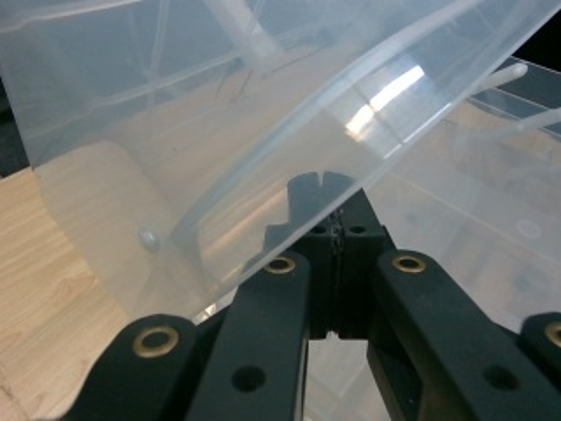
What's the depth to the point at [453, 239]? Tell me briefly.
The range from the camera to the point at [453, 239] is 37.1 centimeters.
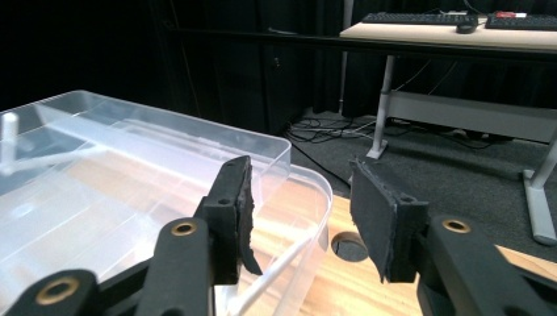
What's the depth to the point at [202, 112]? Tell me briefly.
The range from the camera to the point at [202, 112] is 164.5 centimeters.
